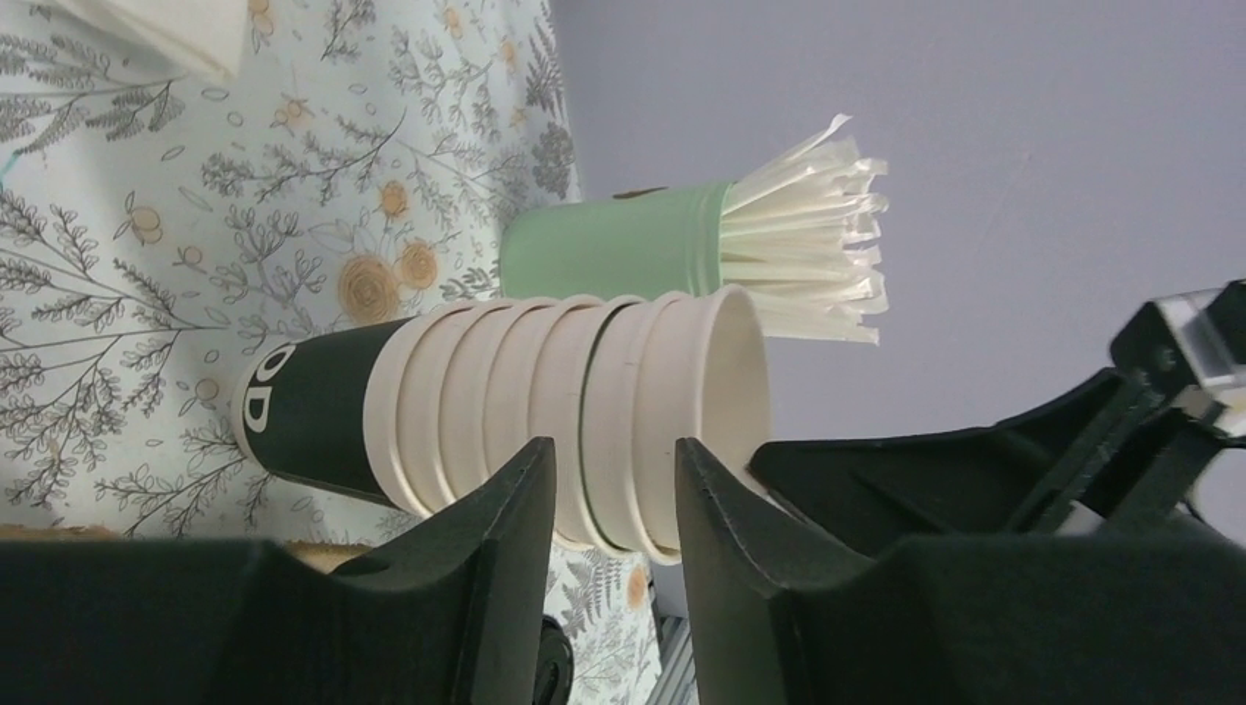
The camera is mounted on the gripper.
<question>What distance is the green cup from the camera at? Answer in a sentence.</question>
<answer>From the viewpoint of this photo, the green cup is 38.8cm away.</answer>
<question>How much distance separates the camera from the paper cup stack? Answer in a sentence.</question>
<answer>From the lens, the paper cup stack is about 19.9cm away.</answer>
